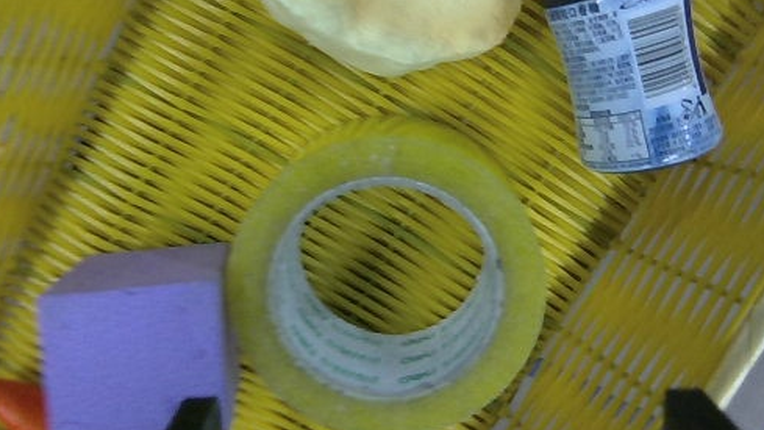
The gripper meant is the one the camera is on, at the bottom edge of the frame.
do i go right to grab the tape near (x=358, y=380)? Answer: no
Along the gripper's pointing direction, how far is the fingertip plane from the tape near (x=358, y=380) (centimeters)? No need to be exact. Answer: 10 centimeters
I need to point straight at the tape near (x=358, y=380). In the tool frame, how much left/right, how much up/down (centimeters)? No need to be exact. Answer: 2 centimeters to the left; 4 centimeters down
